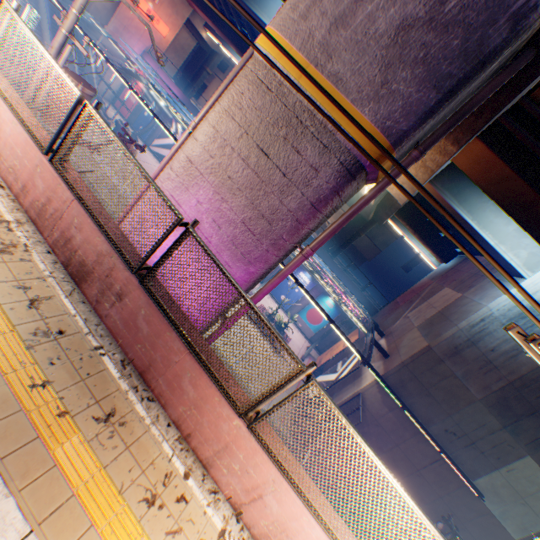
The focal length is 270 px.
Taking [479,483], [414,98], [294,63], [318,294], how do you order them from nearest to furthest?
[294,63] < [414,98] < [479,483] < [318,294]

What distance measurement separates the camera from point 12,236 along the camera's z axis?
165 inches

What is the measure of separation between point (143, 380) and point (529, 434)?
16572 millimetres

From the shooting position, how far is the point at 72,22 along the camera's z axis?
264 inches

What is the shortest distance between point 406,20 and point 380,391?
14.4 metres

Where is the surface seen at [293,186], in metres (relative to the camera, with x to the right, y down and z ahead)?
(0.42, -1.49, 4.84)

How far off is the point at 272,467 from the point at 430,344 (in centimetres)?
1214

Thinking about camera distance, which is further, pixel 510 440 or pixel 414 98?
pixel 510 440

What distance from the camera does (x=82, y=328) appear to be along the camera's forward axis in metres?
4.01

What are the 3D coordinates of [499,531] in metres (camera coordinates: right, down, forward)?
(10.78, 12.29, 12.66)

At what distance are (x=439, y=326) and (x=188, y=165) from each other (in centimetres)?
1403

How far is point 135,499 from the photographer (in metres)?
3.09

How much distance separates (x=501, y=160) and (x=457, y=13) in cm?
490

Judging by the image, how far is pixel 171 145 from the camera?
98.4 ft

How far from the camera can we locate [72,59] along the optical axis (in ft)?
82.1

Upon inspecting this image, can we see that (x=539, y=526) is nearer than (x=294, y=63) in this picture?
No

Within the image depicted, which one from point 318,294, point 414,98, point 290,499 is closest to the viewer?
point 290,499

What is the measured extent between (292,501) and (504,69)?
730 centimetres

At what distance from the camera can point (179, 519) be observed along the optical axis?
3277mm

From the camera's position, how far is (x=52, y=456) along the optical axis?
2830mm

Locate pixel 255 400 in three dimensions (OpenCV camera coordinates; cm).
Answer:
(-19, 171, 354)

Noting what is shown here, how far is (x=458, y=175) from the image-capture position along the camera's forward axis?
12.1 m

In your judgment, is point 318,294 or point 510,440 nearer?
point 510,440
